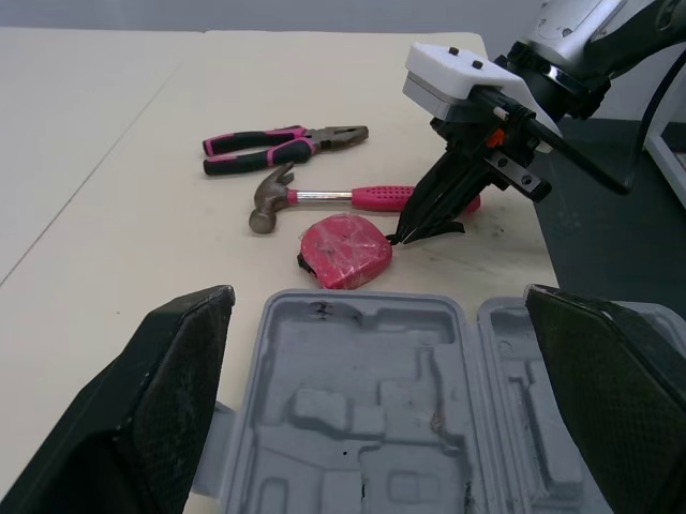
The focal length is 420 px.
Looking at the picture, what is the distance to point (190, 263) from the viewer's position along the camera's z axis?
0.30 metres

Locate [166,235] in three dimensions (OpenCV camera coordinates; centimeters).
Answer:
(-13.8, -1.9, 32.4)

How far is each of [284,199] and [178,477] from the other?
277 mm

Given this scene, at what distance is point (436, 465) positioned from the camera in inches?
8.06

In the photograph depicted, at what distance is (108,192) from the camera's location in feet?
1.19

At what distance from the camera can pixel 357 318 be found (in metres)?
0.26

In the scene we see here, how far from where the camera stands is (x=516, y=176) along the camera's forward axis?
9.37 inches

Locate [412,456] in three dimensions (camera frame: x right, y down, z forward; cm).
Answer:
(3.3, 9.7, 20.8)

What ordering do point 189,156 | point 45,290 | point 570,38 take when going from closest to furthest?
point 570,38
point 45,290
point 189,156

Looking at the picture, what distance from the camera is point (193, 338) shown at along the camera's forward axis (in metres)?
0.07

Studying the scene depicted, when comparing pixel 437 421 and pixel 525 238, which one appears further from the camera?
pixel 525 238

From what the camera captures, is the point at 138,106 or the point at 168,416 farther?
the point at 138,106

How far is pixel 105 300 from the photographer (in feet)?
0.93

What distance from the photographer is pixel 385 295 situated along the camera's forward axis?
0.25 meters

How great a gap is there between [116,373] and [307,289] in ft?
0.65

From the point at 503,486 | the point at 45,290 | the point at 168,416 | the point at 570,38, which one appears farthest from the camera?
the point at 45,290

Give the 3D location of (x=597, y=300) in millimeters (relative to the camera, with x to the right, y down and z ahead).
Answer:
(48, 8, 80)

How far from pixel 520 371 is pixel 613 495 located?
168 mm

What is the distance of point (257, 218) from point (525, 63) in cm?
20.4

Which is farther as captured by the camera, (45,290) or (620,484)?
(45,290)

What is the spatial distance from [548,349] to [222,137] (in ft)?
1.16

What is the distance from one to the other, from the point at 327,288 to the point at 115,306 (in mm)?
142

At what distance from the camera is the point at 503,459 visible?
0.641ft
